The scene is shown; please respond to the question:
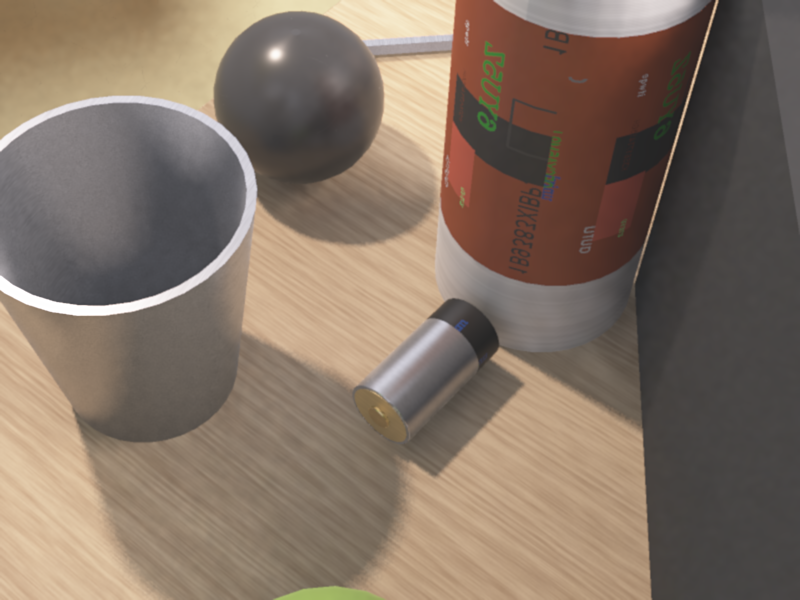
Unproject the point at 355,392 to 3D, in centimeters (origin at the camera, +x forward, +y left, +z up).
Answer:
(41.8, 1.5, -3.2)

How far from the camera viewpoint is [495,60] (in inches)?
13.85

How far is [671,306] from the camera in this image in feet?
1.298

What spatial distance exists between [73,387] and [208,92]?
4.620 ft

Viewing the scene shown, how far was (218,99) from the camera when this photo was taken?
0.463m

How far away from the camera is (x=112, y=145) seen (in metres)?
0.402

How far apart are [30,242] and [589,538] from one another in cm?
20.8

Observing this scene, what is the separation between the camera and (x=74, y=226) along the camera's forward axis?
416 mm

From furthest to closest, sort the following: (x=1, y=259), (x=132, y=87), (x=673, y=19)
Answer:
(x=132, y=87) > (x=1, y=259) > (x=673, y=19)

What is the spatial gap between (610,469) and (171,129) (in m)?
0.187

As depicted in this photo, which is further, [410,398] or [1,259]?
[410,398]

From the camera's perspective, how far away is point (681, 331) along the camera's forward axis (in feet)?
1.238

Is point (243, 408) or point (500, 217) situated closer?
point (500, 217)

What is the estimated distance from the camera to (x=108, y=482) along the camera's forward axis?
1.355 feet

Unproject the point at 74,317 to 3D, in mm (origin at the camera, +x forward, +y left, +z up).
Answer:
(342, 91, -5)

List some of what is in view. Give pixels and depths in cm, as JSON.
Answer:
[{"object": "battery", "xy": [426, 370], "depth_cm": 41.3}]

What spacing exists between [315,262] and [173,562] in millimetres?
132

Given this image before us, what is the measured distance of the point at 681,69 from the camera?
35.3 centimetres
